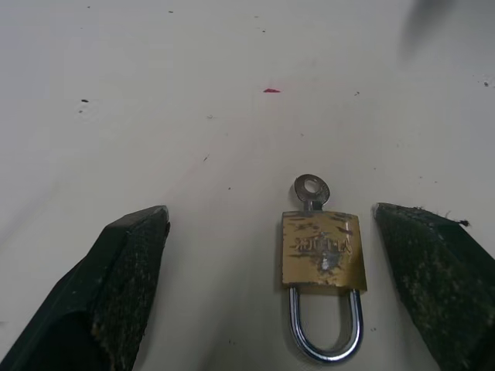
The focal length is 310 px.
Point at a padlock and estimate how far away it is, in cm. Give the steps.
Pixel: (322, 251)
Edges: (282, 269), (363, 269)
Span in the image = 363 - 282 = 81 px
Physical span ≈ 2.3 cm
Depth = focal length · physical span / span in the image = 310 · 2.3 / 81 = 8.8 cm
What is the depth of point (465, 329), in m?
0.06
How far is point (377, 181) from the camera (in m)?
0.11
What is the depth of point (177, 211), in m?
0.10
